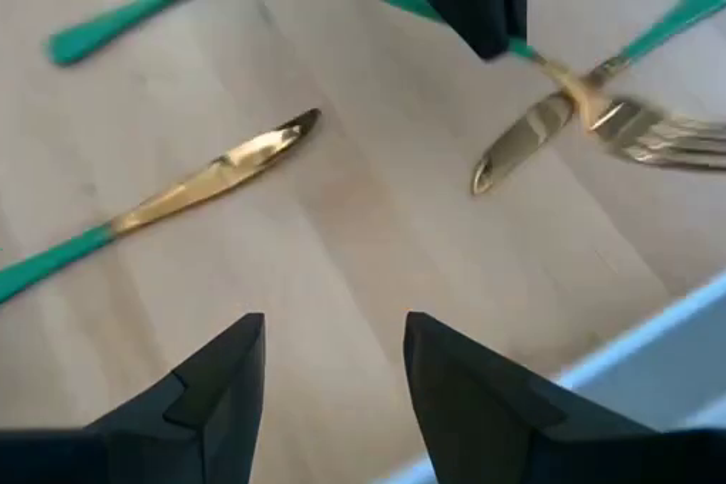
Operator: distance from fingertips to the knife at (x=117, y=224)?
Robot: That's about 17.0 cm.
